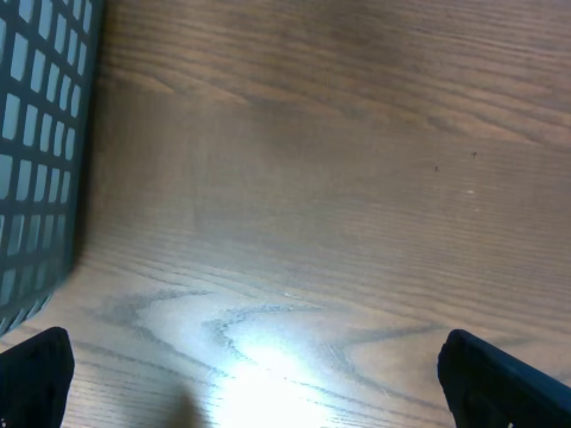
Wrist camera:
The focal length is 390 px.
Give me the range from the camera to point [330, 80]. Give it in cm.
37.2 centimetres

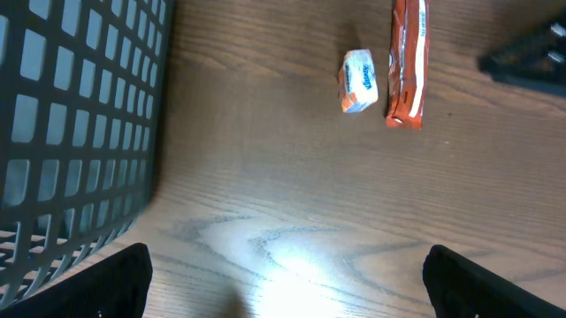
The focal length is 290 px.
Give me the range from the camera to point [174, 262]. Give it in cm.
37.1 centimetres

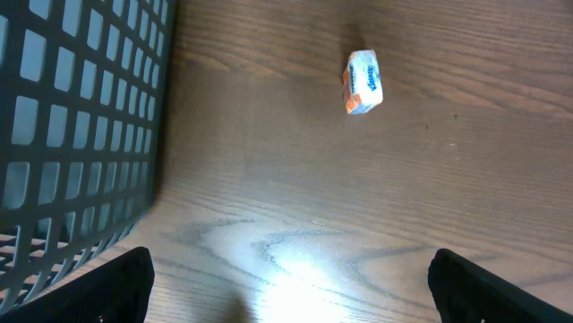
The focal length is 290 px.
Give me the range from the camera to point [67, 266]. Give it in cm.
20.8 centimetres

